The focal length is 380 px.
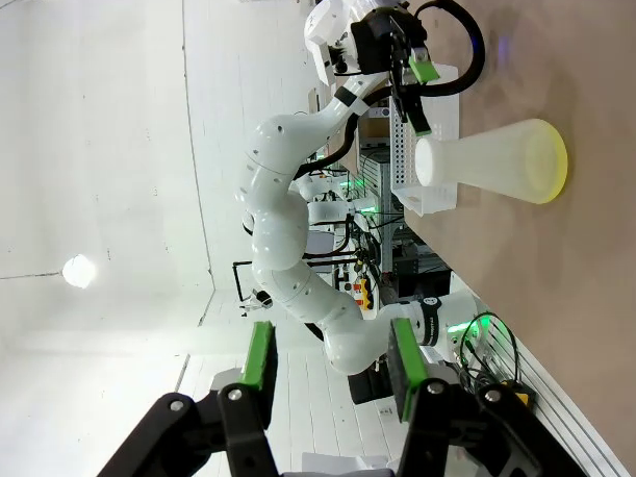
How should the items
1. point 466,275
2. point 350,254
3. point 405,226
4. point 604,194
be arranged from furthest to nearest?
point 350,254 → point 405,226 → point 466,275 → point 604,194

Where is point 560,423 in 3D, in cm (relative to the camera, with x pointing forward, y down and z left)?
(53.5, 34.0, -44.8)

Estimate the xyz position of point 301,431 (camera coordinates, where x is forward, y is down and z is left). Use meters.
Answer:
(2.693, 1.509, 0.130)

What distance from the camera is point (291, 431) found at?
106.36 inches

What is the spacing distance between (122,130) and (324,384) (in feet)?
12.26

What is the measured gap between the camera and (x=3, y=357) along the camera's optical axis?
10.579 feet

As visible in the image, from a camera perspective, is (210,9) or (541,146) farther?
(210,9)

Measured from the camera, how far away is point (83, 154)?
13.670 ft

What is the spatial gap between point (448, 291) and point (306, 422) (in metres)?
1.55

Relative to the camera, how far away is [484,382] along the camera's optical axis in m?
0.80

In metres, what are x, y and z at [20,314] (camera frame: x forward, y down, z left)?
(3.842, 0.996, 3.961)

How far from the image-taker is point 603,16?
0.25m

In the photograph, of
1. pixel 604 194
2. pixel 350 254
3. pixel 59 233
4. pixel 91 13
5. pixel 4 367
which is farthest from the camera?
pixel 59 233

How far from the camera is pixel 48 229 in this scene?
440.7 cm

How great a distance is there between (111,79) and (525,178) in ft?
15.94

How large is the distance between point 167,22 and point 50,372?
13.652 feet

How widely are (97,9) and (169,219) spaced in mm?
2947

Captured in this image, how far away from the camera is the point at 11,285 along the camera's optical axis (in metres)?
3.77

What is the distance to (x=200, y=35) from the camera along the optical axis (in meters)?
3.83

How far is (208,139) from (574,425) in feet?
14.49

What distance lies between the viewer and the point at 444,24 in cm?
60.8

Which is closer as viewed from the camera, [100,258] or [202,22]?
[202,22]
